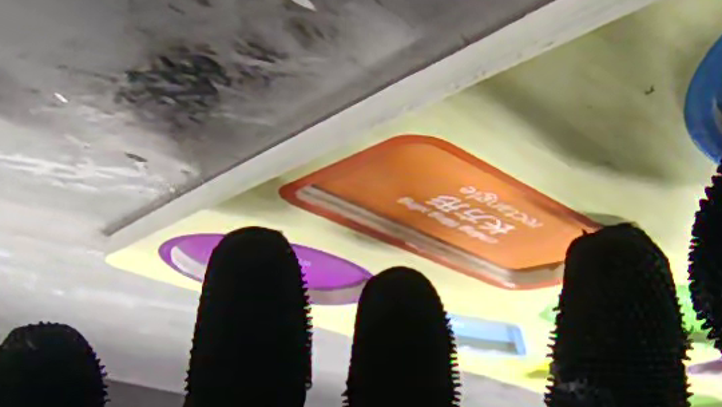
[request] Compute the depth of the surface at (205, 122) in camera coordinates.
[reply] I'd estimate 11.4 centimeters.
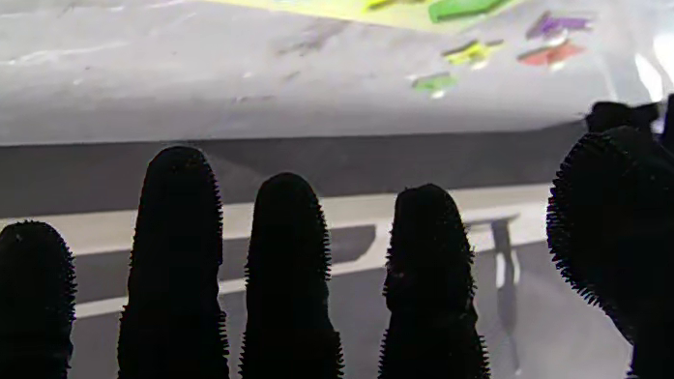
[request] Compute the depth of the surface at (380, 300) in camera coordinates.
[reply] I'd estimate 73.7 centimeters.
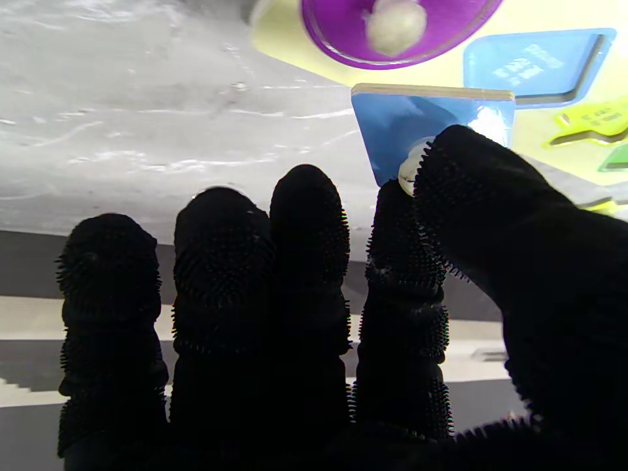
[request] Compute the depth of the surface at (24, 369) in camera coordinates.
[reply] I'd estimate 31.5 centimeters.
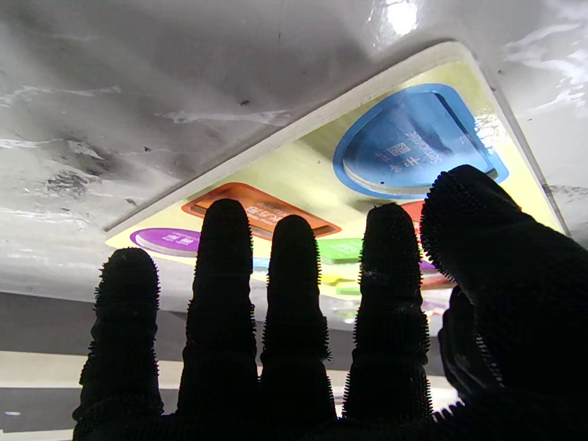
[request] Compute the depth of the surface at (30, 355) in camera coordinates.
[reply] I'd estimate 39.0 centimeters.
